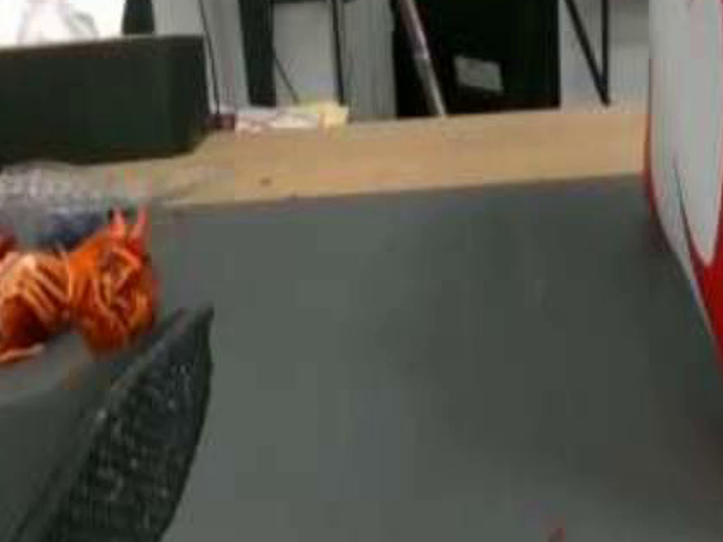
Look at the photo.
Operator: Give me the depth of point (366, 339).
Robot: 14.6 in
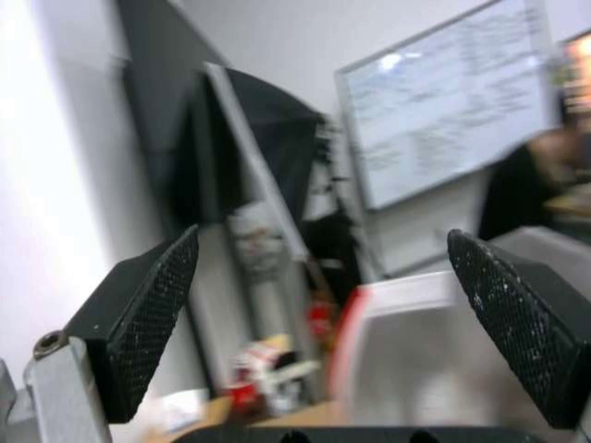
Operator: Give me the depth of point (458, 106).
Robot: 88.8 in
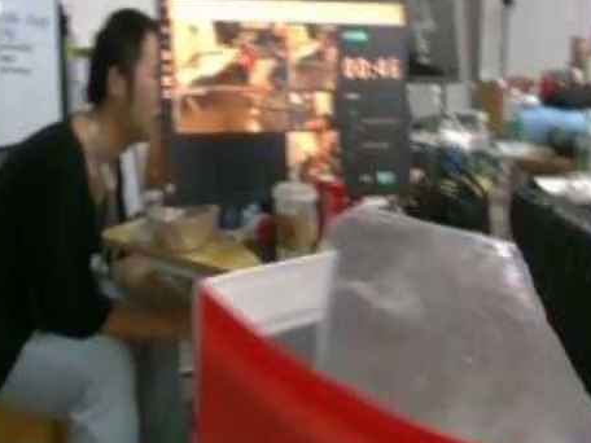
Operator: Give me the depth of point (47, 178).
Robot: 61.1 in
